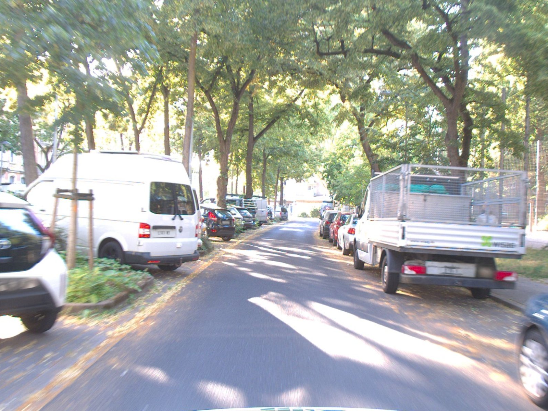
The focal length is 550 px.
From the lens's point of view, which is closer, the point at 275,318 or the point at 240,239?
the point at 275,318

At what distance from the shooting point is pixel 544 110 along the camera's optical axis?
1438cm

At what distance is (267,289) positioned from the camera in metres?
10.5

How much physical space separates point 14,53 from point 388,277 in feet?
23.9

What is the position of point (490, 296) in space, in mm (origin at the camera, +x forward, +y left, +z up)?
(9190, -3606, -1441)

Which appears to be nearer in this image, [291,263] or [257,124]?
[291,263]

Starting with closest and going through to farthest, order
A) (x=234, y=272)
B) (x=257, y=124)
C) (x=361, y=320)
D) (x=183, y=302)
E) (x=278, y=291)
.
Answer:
(x=361, y=320) → (x=183, y=302) → (x=278, y=291) → (x=234, y=272) → (x=257, y=124)

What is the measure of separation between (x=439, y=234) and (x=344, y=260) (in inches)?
313

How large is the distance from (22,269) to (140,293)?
3573 mm

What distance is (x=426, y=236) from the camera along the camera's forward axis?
9202mm

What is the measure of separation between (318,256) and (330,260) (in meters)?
1.10

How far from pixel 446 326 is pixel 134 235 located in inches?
247

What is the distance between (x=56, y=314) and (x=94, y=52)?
4.00 m

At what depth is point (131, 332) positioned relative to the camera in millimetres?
6624

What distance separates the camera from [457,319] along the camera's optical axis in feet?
26.4

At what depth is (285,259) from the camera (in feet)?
54.6

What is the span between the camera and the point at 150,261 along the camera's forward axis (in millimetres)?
10960

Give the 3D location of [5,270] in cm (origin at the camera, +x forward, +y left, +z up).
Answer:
(539, 261, -61)

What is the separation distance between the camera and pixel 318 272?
13550 mm

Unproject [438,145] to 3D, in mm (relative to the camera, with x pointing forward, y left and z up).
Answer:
(23173, -6904, 2409)

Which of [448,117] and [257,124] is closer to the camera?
[448,117]

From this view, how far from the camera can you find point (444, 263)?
9.44 metres

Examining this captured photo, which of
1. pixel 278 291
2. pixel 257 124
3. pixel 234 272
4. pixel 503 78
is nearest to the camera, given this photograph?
pixel 278 291
